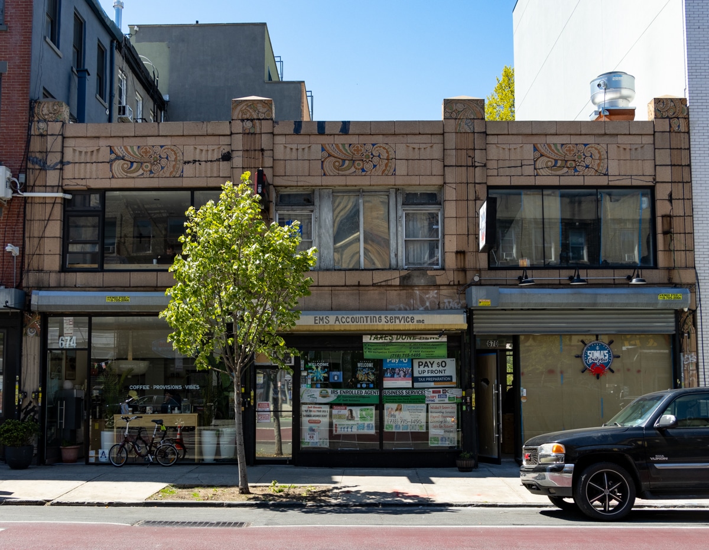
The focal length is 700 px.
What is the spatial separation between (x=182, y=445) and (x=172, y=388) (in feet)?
4.17

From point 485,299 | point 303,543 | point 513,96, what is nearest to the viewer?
point 303,543

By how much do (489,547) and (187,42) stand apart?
2526 centimetres

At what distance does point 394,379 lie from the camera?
15.5m

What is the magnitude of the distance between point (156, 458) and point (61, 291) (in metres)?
4.23

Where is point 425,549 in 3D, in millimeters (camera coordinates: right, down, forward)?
(817, 3153, 8070)

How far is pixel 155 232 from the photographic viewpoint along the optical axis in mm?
16031

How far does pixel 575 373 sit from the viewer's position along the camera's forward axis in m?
15.7

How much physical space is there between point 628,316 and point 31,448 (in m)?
13.0

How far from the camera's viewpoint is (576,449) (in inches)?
392

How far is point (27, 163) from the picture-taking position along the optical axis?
52.0 ft

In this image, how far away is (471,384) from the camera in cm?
1533

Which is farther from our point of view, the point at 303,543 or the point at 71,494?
the point at 71,494

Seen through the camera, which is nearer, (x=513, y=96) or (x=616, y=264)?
(x=616, y=264)

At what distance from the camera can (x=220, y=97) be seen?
2820cm

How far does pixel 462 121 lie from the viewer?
52.4 feet

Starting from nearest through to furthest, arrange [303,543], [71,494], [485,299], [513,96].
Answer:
[303,543] < [71,494] < [485,299] < [513,96]

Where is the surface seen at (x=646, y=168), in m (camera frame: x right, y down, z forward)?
(6.62, -2.41, 15.94)

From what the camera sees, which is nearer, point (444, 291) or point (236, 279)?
point (236, 279)

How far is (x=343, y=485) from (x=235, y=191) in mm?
5848

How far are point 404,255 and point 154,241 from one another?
225 inches

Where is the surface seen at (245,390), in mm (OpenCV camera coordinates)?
(-2384, 2519, 15375)

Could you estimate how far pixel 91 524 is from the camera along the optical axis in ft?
32.3
